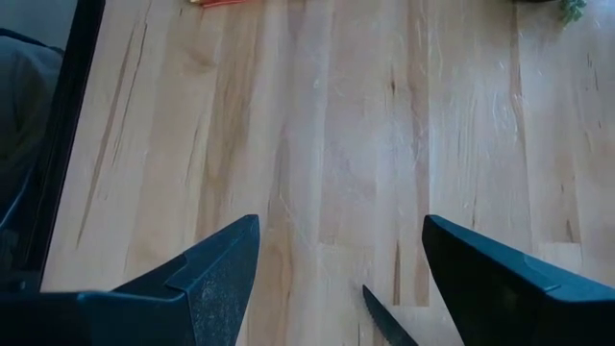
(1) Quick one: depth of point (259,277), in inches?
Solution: 8.8 inches
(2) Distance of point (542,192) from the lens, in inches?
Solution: 10.2 inches
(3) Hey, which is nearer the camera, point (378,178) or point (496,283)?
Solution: point (496,283)
